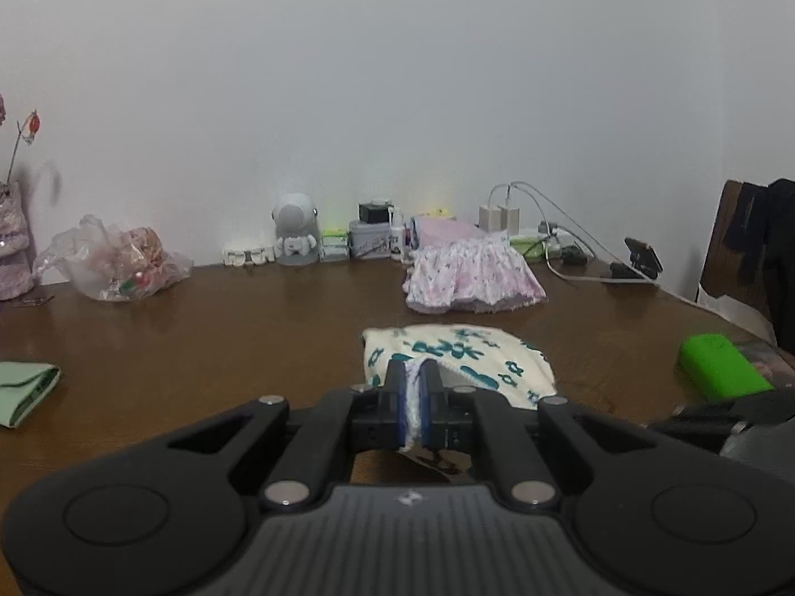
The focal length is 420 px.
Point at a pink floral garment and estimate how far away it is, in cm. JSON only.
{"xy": [479, 274], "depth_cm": 54.4}
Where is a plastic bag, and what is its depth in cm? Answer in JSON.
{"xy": [109, 263], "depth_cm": 55.8}
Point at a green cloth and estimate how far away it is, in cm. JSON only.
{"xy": [714, 363], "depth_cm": 32.3}
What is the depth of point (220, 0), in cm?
62.6
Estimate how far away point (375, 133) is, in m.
0.790
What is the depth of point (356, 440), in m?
0.099
